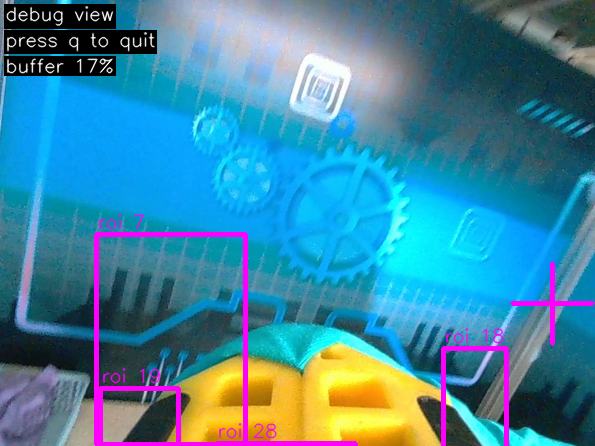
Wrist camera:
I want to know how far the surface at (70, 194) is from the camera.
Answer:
roughly 60 cm
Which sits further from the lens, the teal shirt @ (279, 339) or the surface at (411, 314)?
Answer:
the surface at (411, 314)
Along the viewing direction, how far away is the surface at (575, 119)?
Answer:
roughly 77 cm
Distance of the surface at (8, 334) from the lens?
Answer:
roughly 65 cm
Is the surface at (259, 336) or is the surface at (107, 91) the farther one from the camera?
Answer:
the surface at (107, 91)
